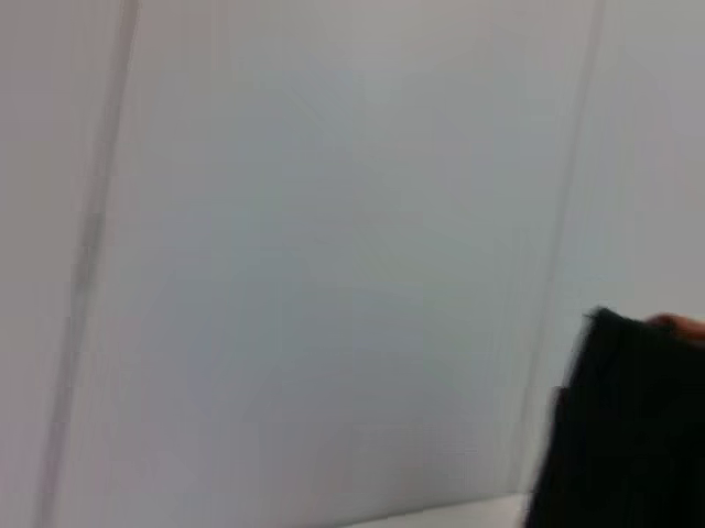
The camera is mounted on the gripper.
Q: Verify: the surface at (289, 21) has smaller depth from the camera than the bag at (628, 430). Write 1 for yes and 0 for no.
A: 0
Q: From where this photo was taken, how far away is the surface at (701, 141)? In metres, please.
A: 0.717 metres
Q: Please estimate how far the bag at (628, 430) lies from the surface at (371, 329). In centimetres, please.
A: 26.7 centimetres
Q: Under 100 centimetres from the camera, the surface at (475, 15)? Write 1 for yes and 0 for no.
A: 1
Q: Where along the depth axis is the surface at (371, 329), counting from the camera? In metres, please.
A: 0.505 metres
